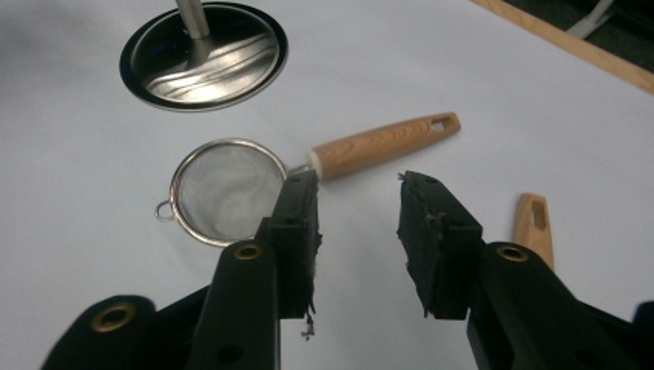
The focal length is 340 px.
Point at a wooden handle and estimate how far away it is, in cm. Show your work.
Location: (384, 142)
Edge pixels: (380, 128), (390, 158)
Apparent size = sqrt((390 - 380)**2 + (158 - 128)**2) = 32 px
Actual size ~ 2.1 cm
Distance = focal length * actual size / apparent size = 340 * 2.1 / 32 = 22.3 cm
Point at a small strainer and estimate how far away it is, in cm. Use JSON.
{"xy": [230, 174], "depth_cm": 23.6}
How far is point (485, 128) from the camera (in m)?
0.263
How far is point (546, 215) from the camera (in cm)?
21.2
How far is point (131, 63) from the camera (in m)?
0.287
